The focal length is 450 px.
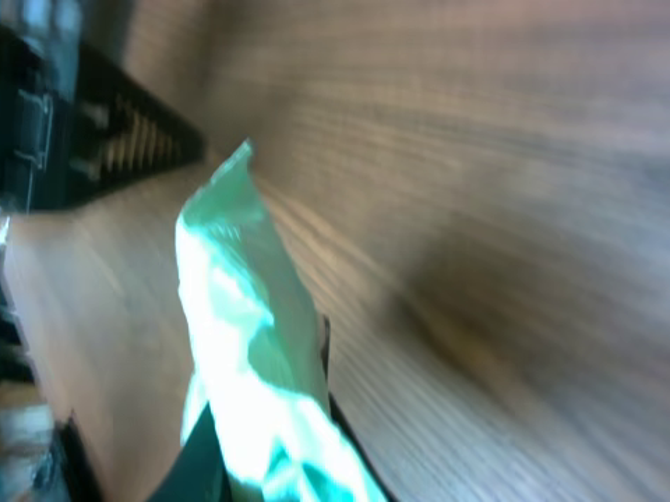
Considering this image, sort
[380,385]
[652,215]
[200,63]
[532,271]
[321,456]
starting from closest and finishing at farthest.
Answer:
1. [321,456]
2. [652,215]
3. [532,271]
4. [380,385]
5. [200,63]

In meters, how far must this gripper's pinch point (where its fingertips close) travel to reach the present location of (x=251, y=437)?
0.02

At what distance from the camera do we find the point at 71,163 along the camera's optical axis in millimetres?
161

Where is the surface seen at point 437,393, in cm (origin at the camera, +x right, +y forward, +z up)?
(4.0, 18.3, -5.6)

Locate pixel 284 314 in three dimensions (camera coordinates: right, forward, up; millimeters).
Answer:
(-10, 84, -12)

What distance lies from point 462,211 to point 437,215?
0.034ft

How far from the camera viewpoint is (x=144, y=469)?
6.3 cm

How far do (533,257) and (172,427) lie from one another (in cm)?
12.9

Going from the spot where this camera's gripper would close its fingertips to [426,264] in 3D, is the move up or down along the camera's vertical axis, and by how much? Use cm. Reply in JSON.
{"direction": "up", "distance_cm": 2.9}

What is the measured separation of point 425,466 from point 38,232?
629mm

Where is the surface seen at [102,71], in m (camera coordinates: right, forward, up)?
(-0.089, 0.164, 0.069)

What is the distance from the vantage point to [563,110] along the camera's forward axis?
15.4 centimetres

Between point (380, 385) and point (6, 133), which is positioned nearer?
point (6, 133)

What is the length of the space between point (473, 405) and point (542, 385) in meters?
0.03

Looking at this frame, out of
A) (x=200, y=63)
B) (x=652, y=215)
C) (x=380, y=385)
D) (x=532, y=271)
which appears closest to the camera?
(x=652, y=215)

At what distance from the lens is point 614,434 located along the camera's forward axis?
145 mm

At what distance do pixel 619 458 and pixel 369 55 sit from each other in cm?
17.6

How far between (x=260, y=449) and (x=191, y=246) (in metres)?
0.04

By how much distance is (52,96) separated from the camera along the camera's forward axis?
14.6 centimetres

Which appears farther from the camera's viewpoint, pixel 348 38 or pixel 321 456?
pixel 348 38

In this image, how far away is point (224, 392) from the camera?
7.6cm

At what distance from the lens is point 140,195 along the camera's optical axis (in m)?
0.35

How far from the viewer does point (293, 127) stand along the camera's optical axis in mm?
236

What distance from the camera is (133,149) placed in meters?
0.19

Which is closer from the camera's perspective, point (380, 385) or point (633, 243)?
point (633, 243)

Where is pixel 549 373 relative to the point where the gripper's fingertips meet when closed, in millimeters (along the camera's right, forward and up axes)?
(80, 63, -6)

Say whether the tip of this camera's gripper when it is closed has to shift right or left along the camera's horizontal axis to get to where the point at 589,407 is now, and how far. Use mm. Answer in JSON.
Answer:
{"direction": "right", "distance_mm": 89}
